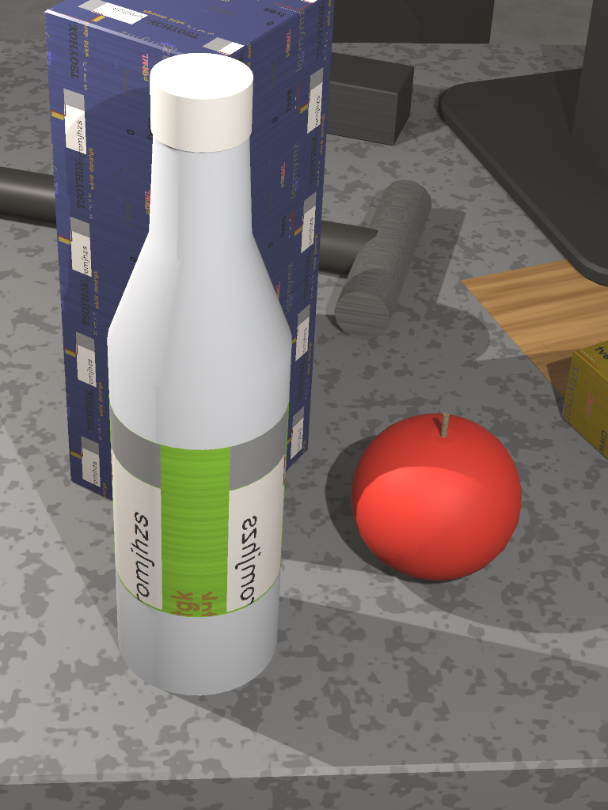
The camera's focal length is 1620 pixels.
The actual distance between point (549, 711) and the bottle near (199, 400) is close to 0.19 m.
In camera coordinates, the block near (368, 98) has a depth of 0.91 m.
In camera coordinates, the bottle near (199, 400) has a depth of 0.51 m.
